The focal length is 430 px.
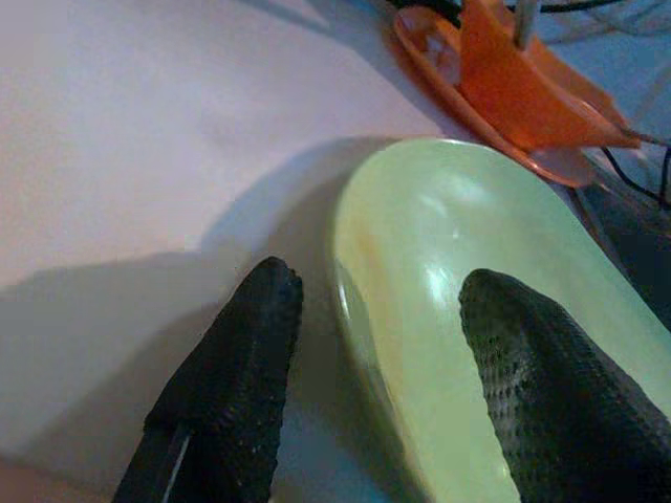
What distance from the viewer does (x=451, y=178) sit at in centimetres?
20.6

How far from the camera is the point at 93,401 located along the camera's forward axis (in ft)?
0.280

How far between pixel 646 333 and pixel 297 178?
0.684 ft

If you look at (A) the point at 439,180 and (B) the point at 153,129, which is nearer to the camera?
(B) the point at 153,129

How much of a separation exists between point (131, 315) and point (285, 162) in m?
0.086

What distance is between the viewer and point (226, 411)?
59 millimetres

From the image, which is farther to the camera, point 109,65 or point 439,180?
point 439,180

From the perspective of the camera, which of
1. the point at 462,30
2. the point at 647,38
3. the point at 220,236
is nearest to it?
the point at 220,236

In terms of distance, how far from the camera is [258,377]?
0.068m

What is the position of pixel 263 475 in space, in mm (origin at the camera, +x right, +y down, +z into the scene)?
(-12, 37, 71)

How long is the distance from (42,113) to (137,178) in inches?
1.20

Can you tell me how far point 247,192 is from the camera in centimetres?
14.4

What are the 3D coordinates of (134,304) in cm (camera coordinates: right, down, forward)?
(-4.9, 1.2, 10.2)

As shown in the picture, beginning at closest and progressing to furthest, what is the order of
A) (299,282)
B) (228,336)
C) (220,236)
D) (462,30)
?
(228,336) → (299,282) → (220,236) → (462,30)

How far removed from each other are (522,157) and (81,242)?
11.60 inches

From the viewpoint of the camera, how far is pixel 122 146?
0.127 m

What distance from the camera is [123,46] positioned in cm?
15.4

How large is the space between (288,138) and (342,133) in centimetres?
3.6

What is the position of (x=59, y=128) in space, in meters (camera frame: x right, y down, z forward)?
(-0.079, -0.036, 0.118)

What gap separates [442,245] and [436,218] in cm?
1.5

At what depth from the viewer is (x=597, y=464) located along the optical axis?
0.188ft

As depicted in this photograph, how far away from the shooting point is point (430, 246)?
17.3 centimetres
